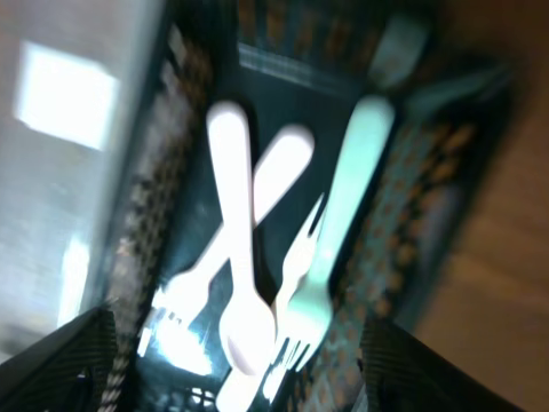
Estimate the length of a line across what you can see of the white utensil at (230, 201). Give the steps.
Actual size ≈ 16.8 cm
Opposite edges: (219, 103), (252, 374)
Size in the image = sqrt((252 - 219)^2 + (374 - 103)^2) = 273 px
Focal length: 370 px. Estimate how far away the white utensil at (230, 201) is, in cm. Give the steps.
Distance from the camera = focal length * actual size / size in the image = 370 * 16.8 / 273 = 22.8 cm
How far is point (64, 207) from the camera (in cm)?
24.3
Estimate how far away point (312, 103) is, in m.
0.213
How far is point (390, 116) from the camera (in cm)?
19.4
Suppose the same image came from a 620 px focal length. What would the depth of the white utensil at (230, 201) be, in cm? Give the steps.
Distance from the camera = focal length * actual size / size in the image = 620 * 16.8 / 273 = 38.2 cm
